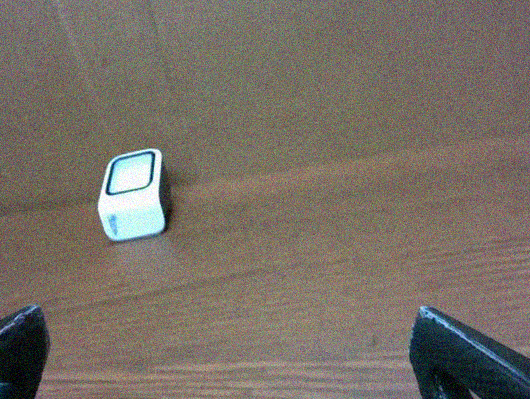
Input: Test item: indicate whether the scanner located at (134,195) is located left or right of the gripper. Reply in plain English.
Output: With respect to the fingers, the scanner located at (134,195) is located on the left.
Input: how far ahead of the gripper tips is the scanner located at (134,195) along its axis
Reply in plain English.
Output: The axial distance from the jaws to the scanner located at (134,195) is 15.4 in.
